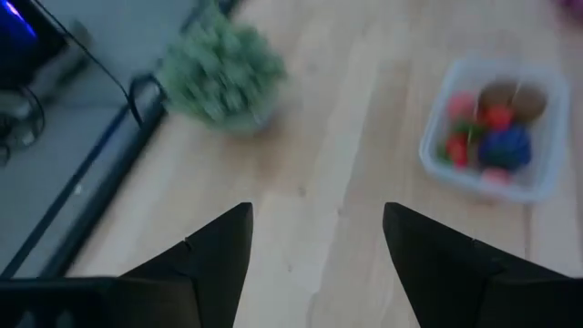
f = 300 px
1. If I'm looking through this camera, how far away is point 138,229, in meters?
Point 138,229 sits about 0.374 m away.
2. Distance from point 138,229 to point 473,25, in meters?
About 0.561 m, straight-line.
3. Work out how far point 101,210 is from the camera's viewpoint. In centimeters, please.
That's 39.0 cm.
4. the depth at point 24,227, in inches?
56.1 in.
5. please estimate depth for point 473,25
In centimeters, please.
About 44.4 cm.
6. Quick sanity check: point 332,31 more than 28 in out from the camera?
no
